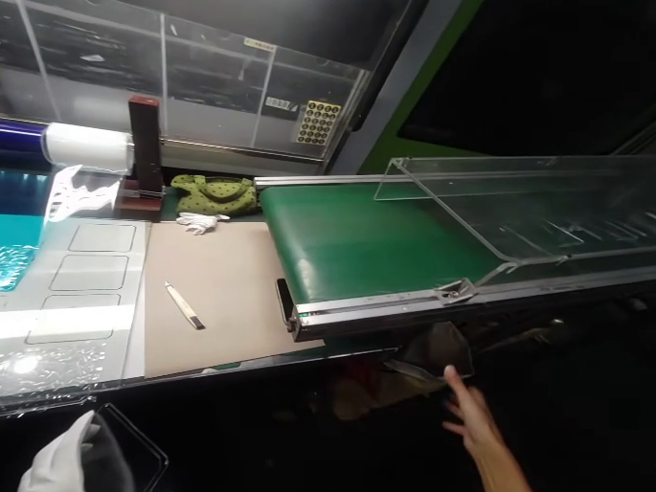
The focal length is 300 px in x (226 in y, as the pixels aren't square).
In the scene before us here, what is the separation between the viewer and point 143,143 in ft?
1.966

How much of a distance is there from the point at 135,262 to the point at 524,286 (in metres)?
0.727

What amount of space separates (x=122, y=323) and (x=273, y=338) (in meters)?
0.270

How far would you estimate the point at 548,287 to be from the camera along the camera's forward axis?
53.4 centimetres

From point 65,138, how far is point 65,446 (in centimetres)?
66.8

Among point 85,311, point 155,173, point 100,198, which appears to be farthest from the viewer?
point 155,173

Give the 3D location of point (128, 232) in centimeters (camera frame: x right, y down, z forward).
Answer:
(-47.1, -4.3, 65.4)

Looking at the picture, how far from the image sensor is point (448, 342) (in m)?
0.922

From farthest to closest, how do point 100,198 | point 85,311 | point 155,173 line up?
point 155,173
point 100,198
point 85,311

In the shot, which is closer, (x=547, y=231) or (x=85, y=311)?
(x=85, y=311)

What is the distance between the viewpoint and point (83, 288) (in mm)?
505

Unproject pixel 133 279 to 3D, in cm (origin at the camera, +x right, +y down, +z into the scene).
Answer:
(-39.0, 9.0, 55.4)

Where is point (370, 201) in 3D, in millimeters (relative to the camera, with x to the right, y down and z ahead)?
(90, -132, 679)

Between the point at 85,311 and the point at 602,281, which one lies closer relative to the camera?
the point at 85,311

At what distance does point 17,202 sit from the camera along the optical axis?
1.798 feet

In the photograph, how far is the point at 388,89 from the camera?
83.1 centimetres

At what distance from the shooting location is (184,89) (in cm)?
64.3

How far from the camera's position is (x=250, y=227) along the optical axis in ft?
2.657

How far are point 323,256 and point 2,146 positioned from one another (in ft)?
2.189

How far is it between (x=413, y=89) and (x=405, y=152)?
9.28 inches

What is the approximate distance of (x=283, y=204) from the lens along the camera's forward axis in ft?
2.044

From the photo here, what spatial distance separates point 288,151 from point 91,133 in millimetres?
487
